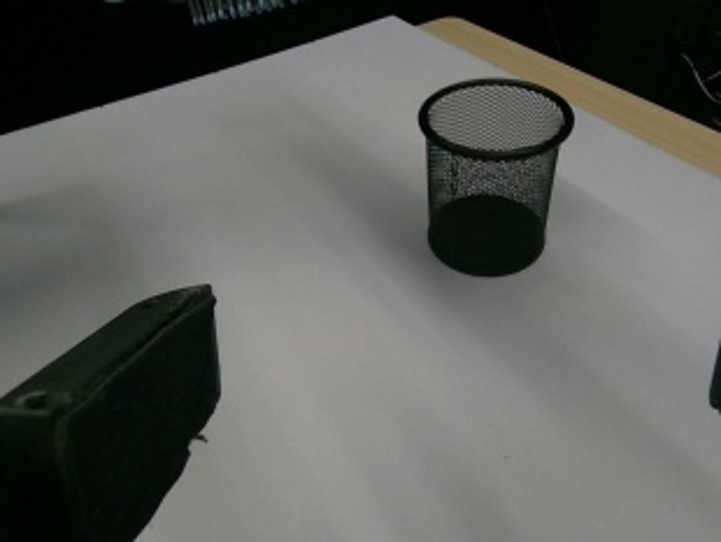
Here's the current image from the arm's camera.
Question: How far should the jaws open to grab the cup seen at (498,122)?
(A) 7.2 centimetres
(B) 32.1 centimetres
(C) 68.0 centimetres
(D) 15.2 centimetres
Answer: A

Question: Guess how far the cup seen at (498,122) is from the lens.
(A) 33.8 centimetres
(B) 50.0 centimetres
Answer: A

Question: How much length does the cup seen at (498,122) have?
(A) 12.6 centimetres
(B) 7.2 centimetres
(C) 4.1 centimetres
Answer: A

